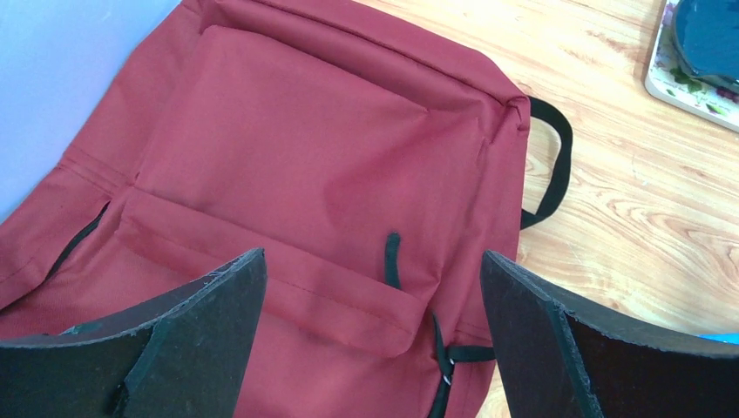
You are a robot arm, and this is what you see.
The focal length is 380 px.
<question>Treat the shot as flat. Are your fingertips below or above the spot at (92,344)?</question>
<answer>In the shot, the fingertips are above the spot at (92,344).</answer>
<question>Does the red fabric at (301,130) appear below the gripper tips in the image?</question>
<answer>No.</answer>
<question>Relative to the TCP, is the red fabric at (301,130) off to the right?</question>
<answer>No</answer>
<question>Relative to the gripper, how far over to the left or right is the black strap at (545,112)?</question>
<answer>Should be 6.4 inches to the right.</answer>
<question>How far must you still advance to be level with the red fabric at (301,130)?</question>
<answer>Around 6.0 inches to go.</answer>
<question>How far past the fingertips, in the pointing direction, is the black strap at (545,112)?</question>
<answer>Approx. 8.7 inches.</answer>
